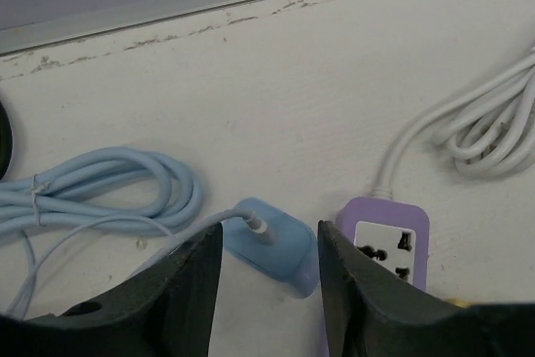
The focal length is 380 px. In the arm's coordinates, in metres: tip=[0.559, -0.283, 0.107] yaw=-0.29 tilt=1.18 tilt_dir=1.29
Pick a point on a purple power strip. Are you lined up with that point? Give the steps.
Purple power strip: at (383, 232)
Spot straight below the gripper: (278, 253)
Error right in the picture ≈ 0.058 m
Error up in the picture ≈ 0.008 m
Picture right, in the arm's axes = (cos(yaw), sin(yaw)) = (cos(-0.29), sin(-0.29)) = (0.958, -0.286)
Picture up, in the arm's axes = (-sin(yaw), cos(yaw)) = (0.286, 0.958)
Move = error right · picture right + error up · picture up = 0.058 · (0.958, -0.286) + 0.008 · (0.286, 0.958) = (0.058, -0.009) m
Goal = tip + move = (0.559, -0.283) + (0.058, -0.009) = (0.617, -0.292) m
Distance to move = √(0.058² + (-0.009)²) = 0.059 m
Lined up (within 0.02 m)? 0.059 ≥ 0.02, so no
